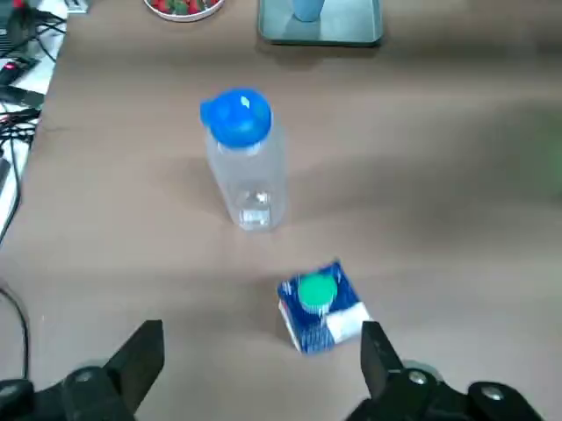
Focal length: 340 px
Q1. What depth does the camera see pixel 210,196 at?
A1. That's 22.3 in.

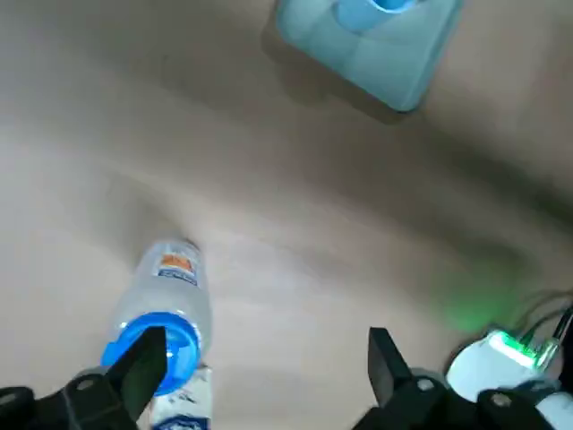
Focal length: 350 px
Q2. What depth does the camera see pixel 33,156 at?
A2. That's 16.8 in.

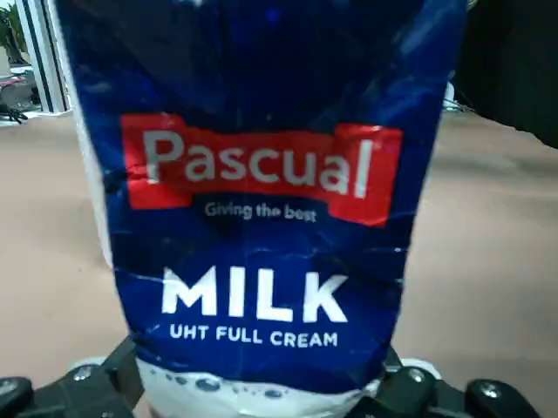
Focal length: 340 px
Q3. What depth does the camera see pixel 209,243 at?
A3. That's 2.8 in.

